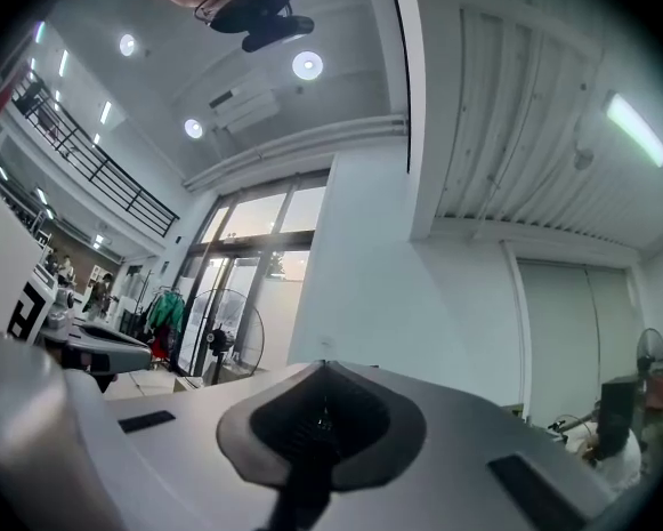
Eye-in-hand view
Q1. Which is closest to the camera between the surface at column 294, row 342 and the surface at column 279, row 332?
A1. surface at column 294, row 342

Q2. Tell me how far into the scene the surface at column 402, row 206 sits, measured from the camera. Answer in cm.
A2. 225

Q3. Depth to the surface at column 272, row 260, please. Answer in cm.
A3. 284

Q4. Distance between the surface at column 279, row 332 and the surface at column 402, row 206 please
Answer in cm.
A4. 243

Q5. Which would the camera see as farther away: the surface at column 436, row 373 or the surface at column 269, row 136?
A5. surface at column 269, row 136

Q6. I'd like the distance from the camera to the surface at column 304, row 328. Answer in cm.
A6. 178

Q7. Length of the straight line joining the surface at column 294, row 342 and the surface at column 272, row 260? Answer in cm.
A7. 156

